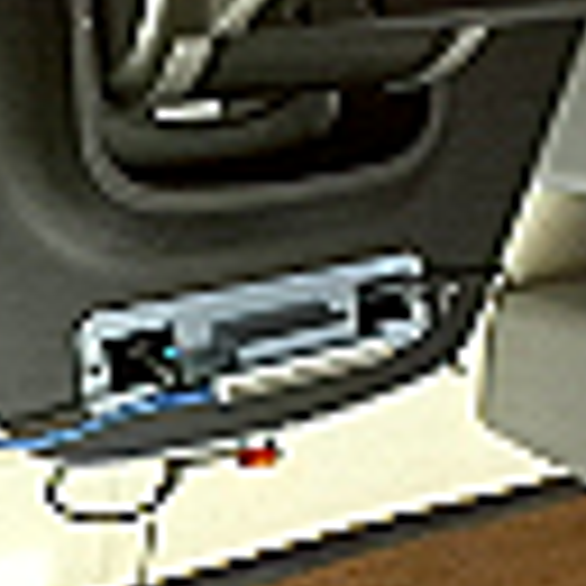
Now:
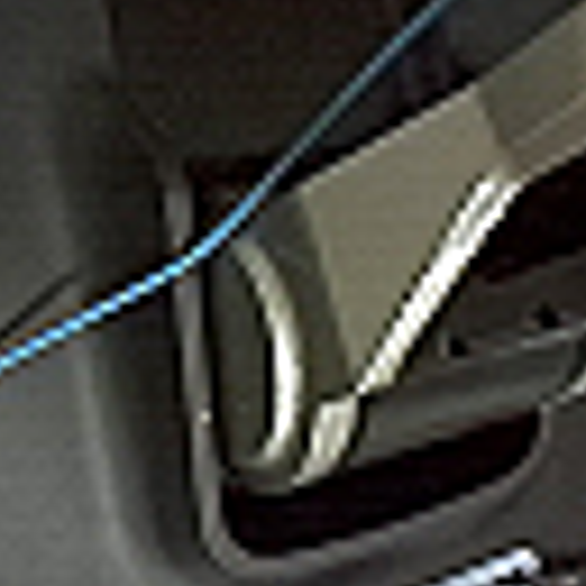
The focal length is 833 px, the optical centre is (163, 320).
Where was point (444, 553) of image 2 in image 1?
[330, 237]
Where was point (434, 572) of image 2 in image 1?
[319, 256]
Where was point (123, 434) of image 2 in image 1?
[10, 48]
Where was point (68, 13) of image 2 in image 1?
out of view
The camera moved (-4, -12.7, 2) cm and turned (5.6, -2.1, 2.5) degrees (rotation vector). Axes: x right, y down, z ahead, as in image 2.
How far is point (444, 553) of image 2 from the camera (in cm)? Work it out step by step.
Match in image 1: (330, 237)
Lens distortion: small
Corrected for the turn = (330, 237) rotated by (-5.6, 2.1, -2.5) degrees = (359, 310)
Disparity in y = 310 - 553 = -243 px
Pixels from centre = 310 - 320 = -10 px
Depth = (focal length · move down - pixels from centre · move ahead) / disparity = (833 · (-12.7) - (-10) · 2) / (-243) = (-10579.1 - (-20)) / (-243) = -10559.1 / (-243) = 43.5 cm
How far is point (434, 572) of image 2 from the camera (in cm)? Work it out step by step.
Match in image 1: (319, 256)
Lens distortion: small
Corrected for the turn = (319, 256) rotated by (-5.6, 2.1, -2.5) degrees = (349, 330)
Disparity in y = 330 - 572 = -242 px
Pixels from centre = 330 - 320 = 10 px
Depth = (focal length · move down - pixels from centre · move ahead) / disparity = (833 · (-12.7) - 10 · 2) / (-242) = (-10579.1 - 20) / (-242) = -10599.1 / (-242) = 43.8 cm
